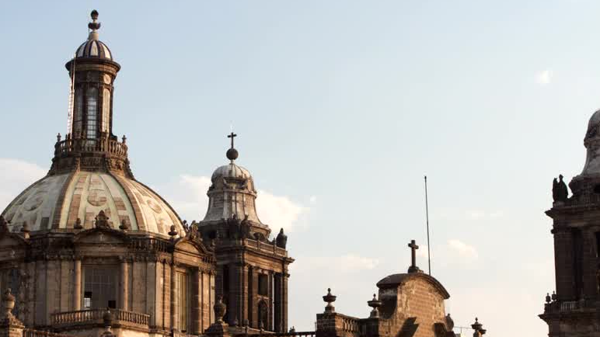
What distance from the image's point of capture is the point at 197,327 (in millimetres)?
54771

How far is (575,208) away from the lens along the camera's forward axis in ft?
234

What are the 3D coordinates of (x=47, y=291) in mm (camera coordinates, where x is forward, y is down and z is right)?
(51788, 4916, -10070)

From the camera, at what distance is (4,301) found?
4535 cm

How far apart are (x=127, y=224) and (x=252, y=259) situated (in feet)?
65.9

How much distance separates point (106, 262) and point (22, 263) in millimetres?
3372

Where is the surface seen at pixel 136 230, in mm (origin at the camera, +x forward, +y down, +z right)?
(53449, 2539, -6725)

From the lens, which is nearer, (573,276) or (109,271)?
(109,271)

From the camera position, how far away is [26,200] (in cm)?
5500

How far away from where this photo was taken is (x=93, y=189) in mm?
54451

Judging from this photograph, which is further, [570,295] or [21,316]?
[570,295]

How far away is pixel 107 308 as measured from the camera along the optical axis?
51.6 metres

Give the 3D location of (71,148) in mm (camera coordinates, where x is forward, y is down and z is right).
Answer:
(56532, -862, -9913)

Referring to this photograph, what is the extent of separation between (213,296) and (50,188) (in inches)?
342

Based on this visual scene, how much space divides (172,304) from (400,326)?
38.5ft

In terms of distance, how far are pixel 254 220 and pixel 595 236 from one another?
1897 centimetres

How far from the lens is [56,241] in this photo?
171ft

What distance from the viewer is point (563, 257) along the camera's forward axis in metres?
71.4

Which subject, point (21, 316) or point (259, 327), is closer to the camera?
point (21, 316)

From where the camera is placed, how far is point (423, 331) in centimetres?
4775

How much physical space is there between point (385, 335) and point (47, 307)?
1476cm
